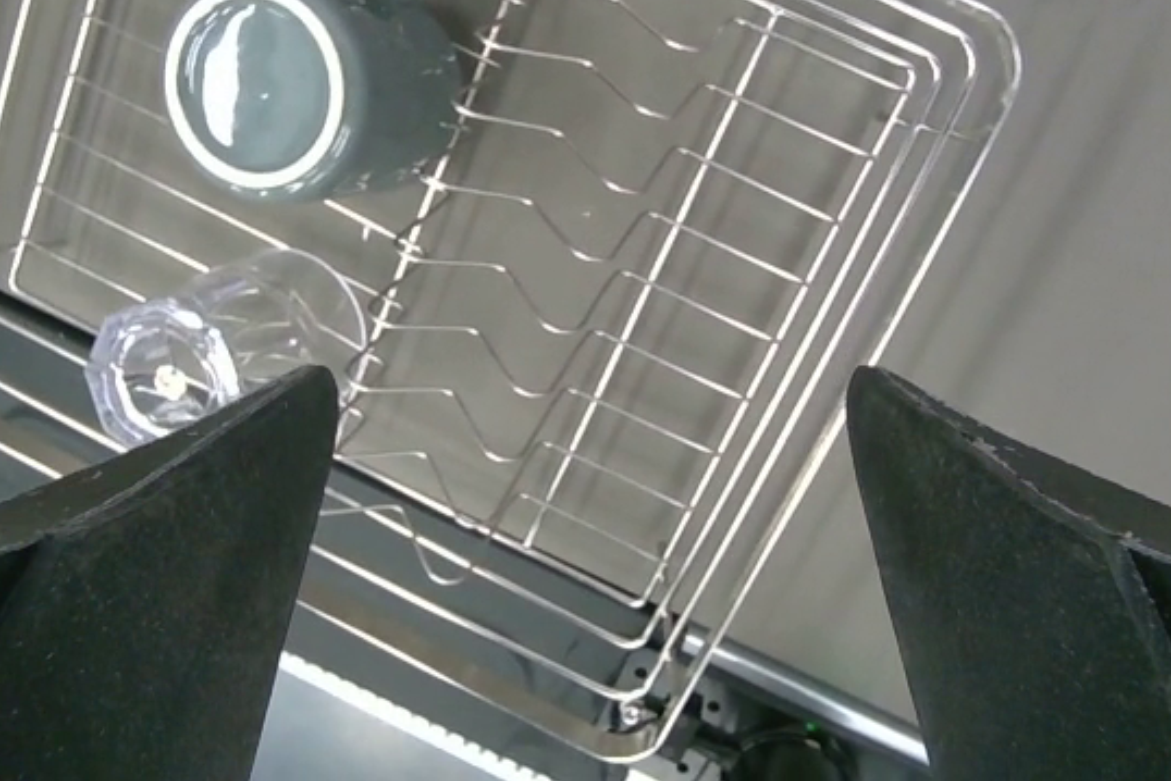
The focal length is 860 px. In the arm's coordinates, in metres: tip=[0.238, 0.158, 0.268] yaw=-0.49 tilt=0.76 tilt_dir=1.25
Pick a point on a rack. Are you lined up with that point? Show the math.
Rack: pixel (725, 129)
Where the gripper would land, going straight down: (683, 242)
Gap right in the image ≈ 0.018 m
Gap up in the image ≈ 0.051 m
Image right, in the arm's axes = (cos(yaw), sin(yaw)) = (cos(-0.49), sin(-0.49)) = (0.882, -0.471)
Image up, in the arm's axes = (-sin(yaw), cos(yaw)) = (0.471, 0.882)
Move = gap right * image right + gap up * image up = 0.018 * (0.882, -0.471) + 0.051 * (0.471, 0.882) = (0.040, 0.037) m
New position = tip + move = (0.238, 0.158) + (0.040, 0.037) = (0.278, 0.195) m
Length of the move = sqrt(0.040^2 + 0.037^2) = 0.054 m
Lined up (within 0.02 m)? 0.054 >= 0.02, so no
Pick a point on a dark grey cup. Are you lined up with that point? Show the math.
Dark grey cup: pixel (314, 88)
Where the gripper would land, going straight down: (683, 242)
Gap right in the image ≈ -0.122 m
Gap up in the image ≈ 0.062 m
Image right, in the arm's axes = (cos(yaw), sin(yaw)) = (cos(-0.49), sin(-0.49)) = (0.882, -0.471)
Image up, in the arm's axes = (-sin(yaw), cos(yaw)) = (0.471, 0.882)
Move = gap right * image right + gap up * image up = -0.122 * (0.882, -0.471) + 0.062 * (0.471, 0.882) = (-0.078, 0.112) m
New position = tip + move = (0.238, 0.158) + (-0.078, 0.112) = (0.160, 0.270) m
Length of the move = sqrt((-0.078)^2 + 0.112^2) = 0.136 m
Lined up (within 0.02 m)? 0.136 >= 0.02, so no
